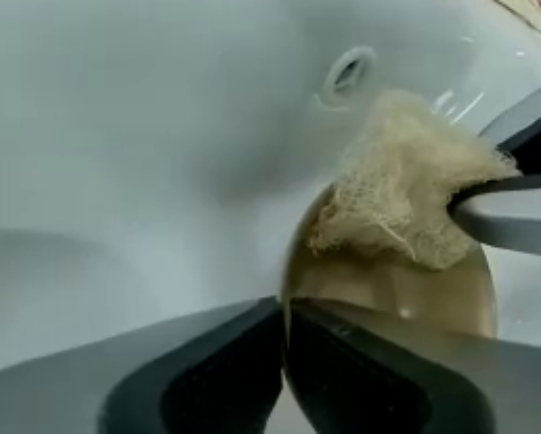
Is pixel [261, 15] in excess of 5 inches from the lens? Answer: No
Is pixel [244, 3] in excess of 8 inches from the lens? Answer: No
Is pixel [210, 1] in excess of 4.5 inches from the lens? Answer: No
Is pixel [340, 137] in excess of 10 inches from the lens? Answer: No
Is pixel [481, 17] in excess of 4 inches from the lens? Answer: Yes
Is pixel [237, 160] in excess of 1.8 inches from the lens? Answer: Yes
